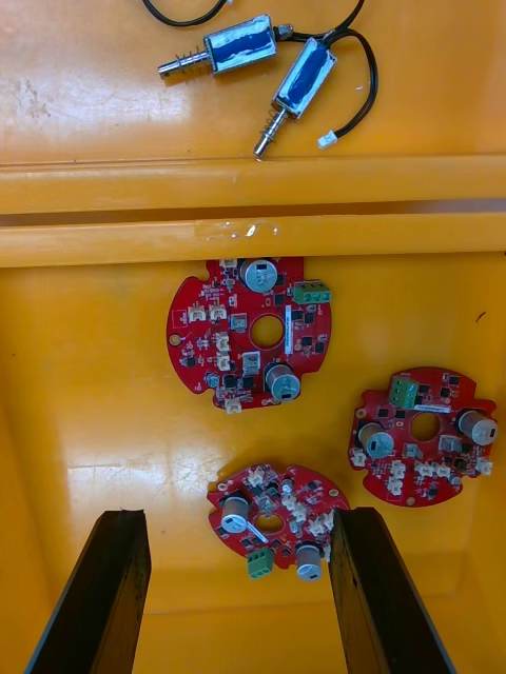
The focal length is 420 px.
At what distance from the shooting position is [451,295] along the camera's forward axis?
234 mm

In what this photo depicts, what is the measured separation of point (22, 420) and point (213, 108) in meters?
0.21

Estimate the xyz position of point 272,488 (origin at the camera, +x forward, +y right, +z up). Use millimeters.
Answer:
(258, 18, -101)

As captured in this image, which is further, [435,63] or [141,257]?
[435,63]

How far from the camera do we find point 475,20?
191mm

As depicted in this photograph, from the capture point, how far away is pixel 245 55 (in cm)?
18.1

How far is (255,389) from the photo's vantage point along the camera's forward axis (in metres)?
0.24

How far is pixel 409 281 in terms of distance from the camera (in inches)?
9.07

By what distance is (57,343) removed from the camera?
0.763 feet

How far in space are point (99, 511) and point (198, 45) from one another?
27.6 cm

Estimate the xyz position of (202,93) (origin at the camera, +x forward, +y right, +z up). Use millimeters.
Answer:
(196, -19, 111)

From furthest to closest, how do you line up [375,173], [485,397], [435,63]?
[485,397] → [435,63] → [375,173]

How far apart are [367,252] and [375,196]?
0.02m

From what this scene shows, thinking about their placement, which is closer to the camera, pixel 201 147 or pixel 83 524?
pixel 201 147

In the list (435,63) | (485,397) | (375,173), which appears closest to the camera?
(375,173)

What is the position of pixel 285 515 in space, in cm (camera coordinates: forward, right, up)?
(26.4, 2.7, -12.1)

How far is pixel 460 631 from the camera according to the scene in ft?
0.95

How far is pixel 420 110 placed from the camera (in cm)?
20.2

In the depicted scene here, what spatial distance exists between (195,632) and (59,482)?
149 millimetres

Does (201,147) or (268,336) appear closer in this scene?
(201,147)

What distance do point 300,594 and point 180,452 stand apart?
15.1 cm

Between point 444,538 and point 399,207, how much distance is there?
0.826 ft

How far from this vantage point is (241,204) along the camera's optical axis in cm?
15.1
